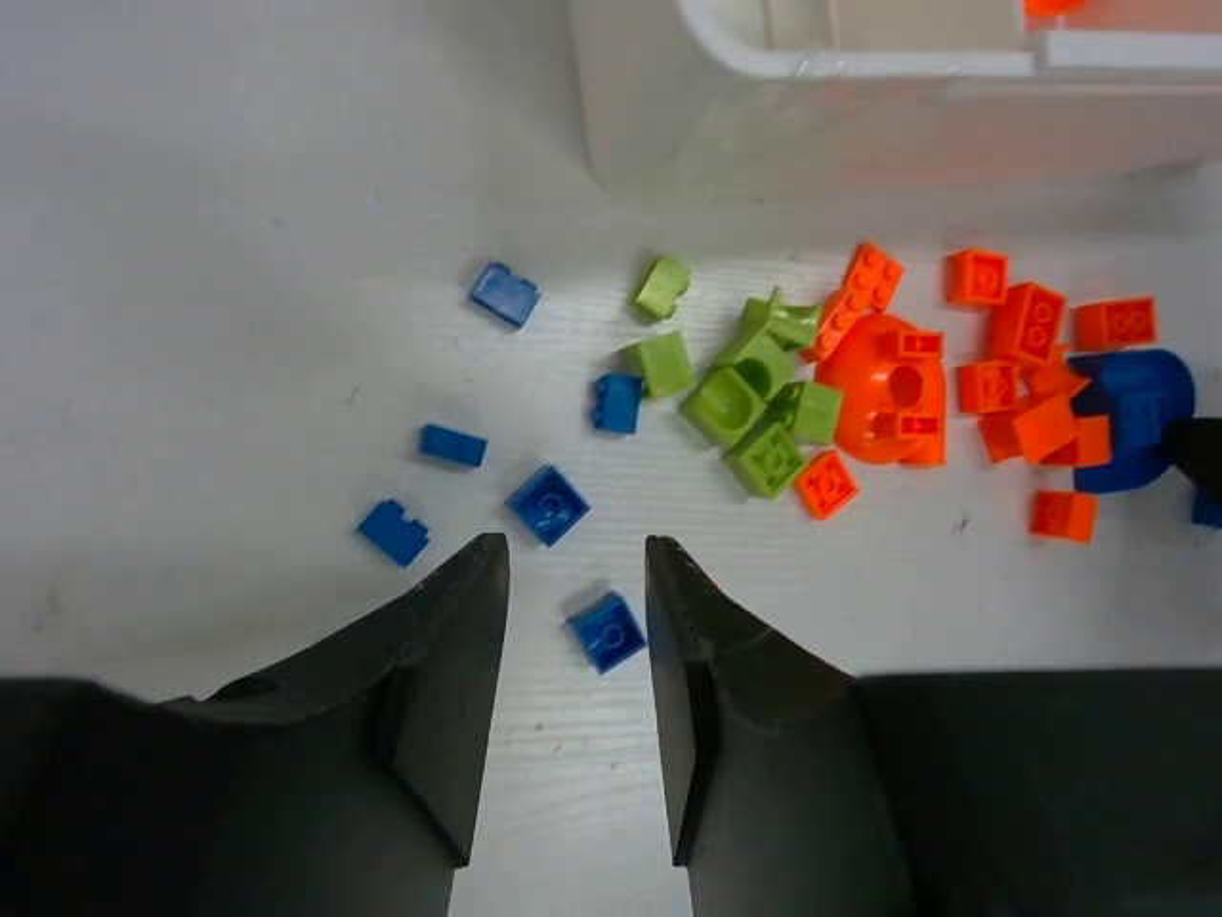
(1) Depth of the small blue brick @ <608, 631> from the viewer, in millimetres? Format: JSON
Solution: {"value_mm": 203}
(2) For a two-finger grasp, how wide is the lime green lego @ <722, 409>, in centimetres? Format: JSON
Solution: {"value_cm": 1.8}
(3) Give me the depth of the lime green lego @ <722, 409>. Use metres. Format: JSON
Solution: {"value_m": 0.209}
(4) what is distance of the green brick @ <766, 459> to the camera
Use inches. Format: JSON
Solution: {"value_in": 8.3}
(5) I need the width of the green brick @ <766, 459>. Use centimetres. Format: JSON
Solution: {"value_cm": 1.9}
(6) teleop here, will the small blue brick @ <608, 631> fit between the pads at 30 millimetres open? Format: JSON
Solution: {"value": true}
